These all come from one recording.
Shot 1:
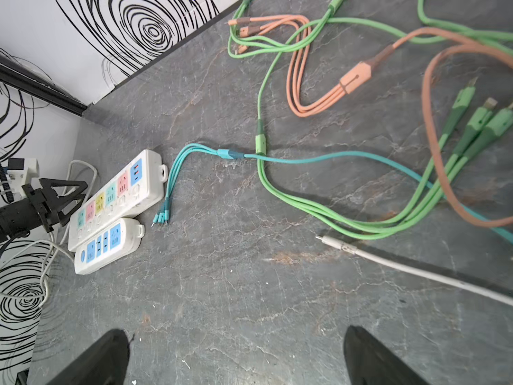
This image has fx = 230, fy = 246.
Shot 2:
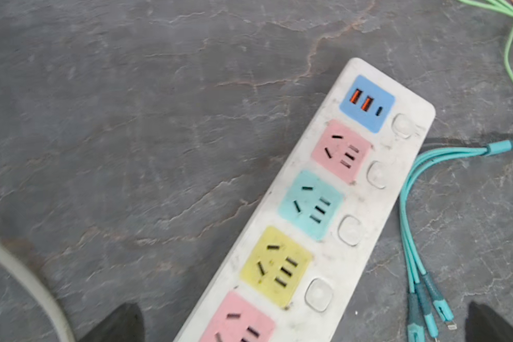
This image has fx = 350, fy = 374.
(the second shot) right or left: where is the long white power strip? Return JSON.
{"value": "right"}
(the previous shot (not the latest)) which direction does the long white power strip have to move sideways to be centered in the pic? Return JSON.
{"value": "right"}
